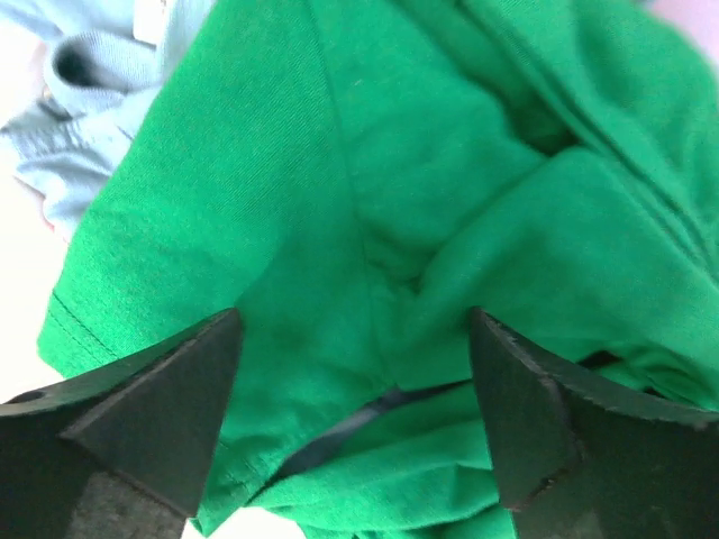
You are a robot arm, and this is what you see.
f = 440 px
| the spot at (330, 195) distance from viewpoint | 133 mm |
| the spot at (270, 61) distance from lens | 117 mm |
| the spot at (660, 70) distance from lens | 136 mm |
